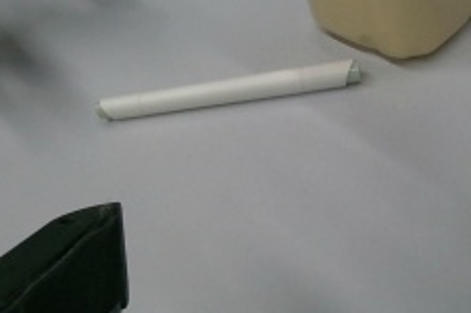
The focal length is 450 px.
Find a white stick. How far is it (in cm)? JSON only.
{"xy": [324, 76], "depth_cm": 22.3}
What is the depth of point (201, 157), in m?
0.223
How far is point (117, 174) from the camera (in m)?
0.230
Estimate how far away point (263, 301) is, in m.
0.170
